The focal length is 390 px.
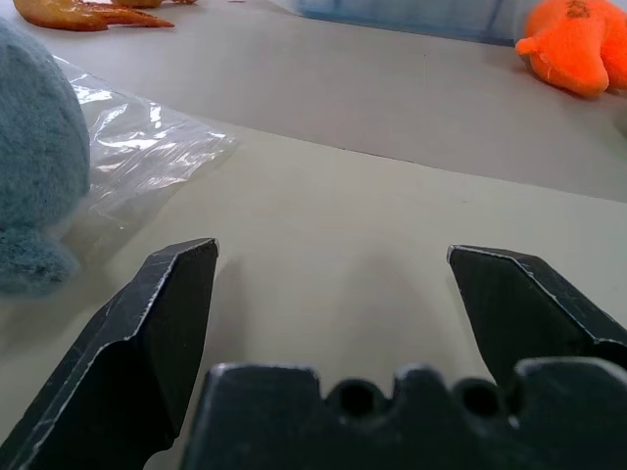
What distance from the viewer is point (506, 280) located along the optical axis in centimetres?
7.8

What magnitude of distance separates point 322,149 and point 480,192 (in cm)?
7.0

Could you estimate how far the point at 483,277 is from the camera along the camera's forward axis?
87mm

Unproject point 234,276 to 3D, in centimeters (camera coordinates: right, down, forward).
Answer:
(-2.2, 1.3, 11.8)

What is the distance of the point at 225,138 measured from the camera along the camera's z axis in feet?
0.56

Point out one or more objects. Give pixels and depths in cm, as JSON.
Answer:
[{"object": "bag", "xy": [148, 147], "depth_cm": 15.8}]

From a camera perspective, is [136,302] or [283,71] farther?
[283,71]

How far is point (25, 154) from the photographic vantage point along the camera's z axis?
0.09 m

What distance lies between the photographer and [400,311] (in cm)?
11.0

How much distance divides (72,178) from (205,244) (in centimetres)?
4.3

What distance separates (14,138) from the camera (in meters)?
0.09

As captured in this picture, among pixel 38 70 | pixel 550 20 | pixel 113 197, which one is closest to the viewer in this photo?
pixel 38 70

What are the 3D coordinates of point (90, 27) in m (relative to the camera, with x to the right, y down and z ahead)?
(-0.156, -0.149, 0.274)

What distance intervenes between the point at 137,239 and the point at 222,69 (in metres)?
0.16

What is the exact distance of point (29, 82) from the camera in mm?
91

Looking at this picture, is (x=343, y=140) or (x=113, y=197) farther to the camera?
(x=343, y=140)

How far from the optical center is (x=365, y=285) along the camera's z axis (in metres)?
0.12

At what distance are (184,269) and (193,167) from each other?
0.09 metres
